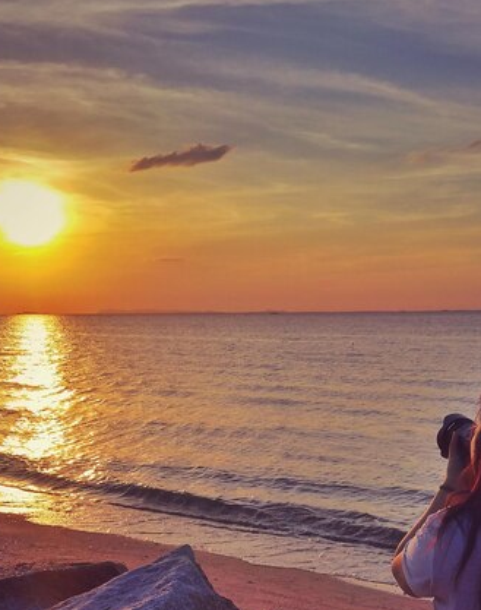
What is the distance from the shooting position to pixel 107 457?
74.3 ft

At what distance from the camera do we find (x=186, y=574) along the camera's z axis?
7.10 meters

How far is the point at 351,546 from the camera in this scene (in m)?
13.8

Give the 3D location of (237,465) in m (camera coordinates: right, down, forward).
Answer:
(-0.07, 3.73, 21.06)

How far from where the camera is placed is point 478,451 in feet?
9.25

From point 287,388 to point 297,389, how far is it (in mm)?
1100

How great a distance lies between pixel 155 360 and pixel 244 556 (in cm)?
5846

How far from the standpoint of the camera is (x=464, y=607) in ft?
9.24

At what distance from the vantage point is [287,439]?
25.4 metres

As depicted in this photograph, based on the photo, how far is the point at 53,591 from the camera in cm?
817

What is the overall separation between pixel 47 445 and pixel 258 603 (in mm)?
16529

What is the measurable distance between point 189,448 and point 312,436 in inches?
160

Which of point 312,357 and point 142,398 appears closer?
point 142,398

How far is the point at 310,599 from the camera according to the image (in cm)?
1041

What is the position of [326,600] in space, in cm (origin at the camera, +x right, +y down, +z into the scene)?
(99, 339, 1038)

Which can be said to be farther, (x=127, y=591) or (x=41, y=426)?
(x=41, y=426)

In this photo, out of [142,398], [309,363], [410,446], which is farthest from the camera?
[309,363]

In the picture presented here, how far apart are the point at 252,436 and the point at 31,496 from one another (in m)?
8.89

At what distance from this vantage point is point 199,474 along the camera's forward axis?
784 inches

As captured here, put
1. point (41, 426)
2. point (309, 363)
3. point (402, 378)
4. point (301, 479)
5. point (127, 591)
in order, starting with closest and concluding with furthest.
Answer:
point (127, 591) < point (301, 479) < point (41, 426) < point (402, 378) < point (309, 363)

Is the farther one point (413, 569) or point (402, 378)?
point (402, 378)

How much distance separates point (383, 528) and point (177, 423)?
50.6ft

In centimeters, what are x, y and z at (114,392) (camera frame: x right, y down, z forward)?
(-579, 406, 4217)
